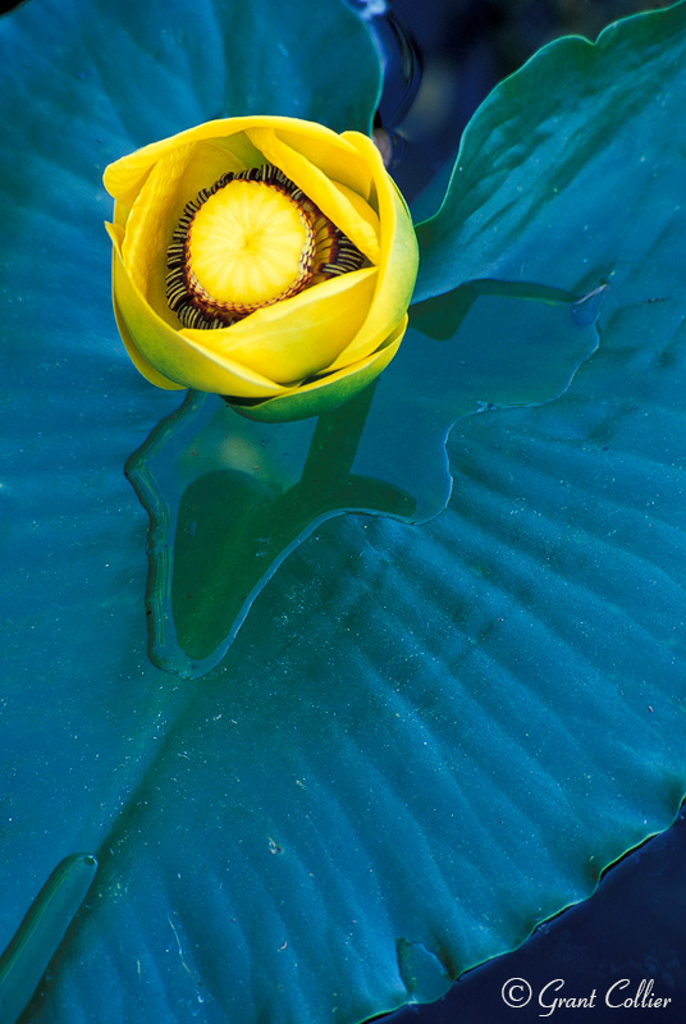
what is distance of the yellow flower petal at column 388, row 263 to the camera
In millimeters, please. It's roughly 185 millimeters from the lens.
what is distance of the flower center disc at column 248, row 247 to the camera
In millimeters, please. It's roughly 192 millimeters from the lens.
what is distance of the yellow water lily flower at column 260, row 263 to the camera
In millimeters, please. It's roughly 193 millimeters from the lens.
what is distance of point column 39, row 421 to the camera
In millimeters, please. It's roughly 233 millimeters from the lens.
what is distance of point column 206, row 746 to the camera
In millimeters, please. It's roughly 219 millimeters from the lens.
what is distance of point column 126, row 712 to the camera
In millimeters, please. It's roughly 218 millimeters from the lens.
